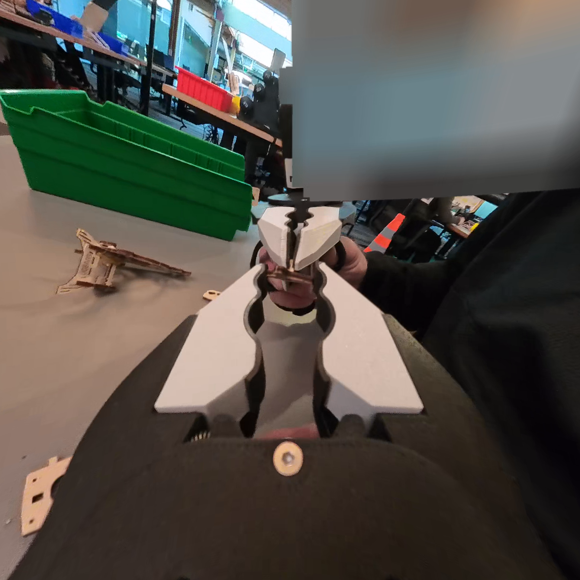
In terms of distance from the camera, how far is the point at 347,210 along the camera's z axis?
195 mm

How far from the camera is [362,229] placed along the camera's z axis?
3889 millimetres

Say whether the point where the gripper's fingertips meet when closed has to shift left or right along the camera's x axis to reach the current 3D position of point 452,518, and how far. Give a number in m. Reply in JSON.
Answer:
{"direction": "right", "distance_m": 0.028}

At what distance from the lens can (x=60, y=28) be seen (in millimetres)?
1996

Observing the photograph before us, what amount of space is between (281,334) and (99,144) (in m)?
0.32

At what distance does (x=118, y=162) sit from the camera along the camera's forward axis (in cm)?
30.9

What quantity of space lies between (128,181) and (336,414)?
1.275ft

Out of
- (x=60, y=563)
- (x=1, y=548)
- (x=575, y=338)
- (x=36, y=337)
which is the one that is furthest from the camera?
(x=36, y=337)

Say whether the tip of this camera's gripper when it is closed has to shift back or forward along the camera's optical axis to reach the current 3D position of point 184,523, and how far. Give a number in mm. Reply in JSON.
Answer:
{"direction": "back", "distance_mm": 111}

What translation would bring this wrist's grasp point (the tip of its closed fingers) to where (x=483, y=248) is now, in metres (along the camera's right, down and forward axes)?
(0.201, -0.028, 0.102)

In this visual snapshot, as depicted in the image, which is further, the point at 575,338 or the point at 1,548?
the point at 575,338

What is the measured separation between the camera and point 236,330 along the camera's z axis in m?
0.09

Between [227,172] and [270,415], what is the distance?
1.616ft

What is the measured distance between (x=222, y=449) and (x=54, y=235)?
34.2 centimetres

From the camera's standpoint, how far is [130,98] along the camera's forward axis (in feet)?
12.10

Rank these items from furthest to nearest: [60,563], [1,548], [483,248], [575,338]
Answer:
[483,248] > [575,338] > [1,548] > [60,563]

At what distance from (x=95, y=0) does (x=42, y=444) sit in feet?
12.56

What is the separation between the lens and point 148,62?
2.64m

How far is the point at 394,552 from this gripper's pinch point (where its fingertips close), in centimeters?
12.8

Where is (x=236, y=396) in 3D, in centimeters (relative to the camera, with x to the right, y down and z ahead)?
(-1.5, 3.0, 6.8)

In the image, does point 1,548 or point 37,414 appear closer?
point 1,548

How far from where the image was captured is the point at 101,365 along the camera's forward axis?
18.4 centimetres

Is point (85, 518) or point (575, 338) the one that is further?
point (575, 338)

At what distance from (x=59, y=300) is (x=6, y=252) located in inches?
3.19

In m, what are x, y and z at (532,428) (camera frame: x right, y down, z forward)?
(0.147, 0.084, 0.148)

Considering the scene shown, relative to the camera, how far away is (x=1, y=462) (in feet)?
0.42

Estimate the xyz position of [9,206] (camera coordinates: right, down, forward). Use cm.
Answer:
(-31.9, -9.5, 27.7)
